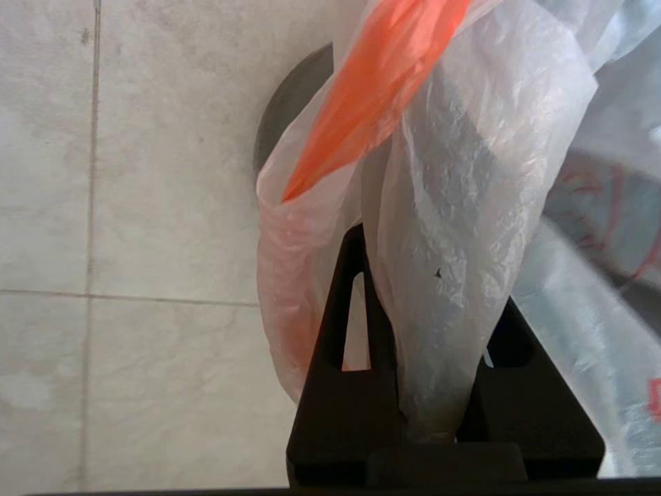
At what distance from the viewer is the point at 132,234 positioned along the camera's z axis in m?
0.374

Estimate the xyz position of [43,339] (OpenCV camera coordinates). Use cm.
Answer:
(-23.3, 7.4, 38.3)

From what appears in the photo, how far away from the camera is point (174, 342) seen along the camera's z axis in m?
0.408

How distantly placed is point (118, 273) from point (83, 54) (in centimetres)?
16.5

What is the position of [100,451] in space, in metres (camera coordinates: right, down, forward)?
(-0.209, 0.186, 0.422)

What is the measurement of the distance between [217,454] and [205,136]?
1.001 feet

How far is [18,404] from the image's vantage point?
0.394 metres

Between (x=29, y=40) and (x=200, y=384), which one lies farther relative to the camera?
(x=200, y=384)

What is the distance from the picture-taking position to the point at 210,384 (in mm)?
427

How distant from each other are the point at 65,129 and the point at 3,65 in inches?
2.03

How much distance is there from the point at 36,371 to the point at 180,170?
0.678 feet

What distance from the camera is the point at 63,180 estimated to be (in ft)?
1.158

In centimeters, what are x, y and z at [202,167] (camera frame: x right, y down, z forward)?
(-10.2, -6.5, 37.1)

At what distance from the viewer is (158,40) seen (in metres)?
0.340

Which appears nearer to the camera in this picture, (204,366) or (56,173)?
(56,173)

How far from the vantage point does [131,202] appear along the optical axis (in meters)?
0.367

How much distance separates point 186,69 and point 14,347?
0.261 metres

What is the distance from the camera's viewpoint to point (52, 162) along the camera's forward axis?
13.70 inches

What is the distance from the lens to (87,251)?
370 millimetres

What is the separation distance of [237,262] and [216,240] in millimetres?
26

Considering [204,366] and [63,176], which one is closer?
[63,176]
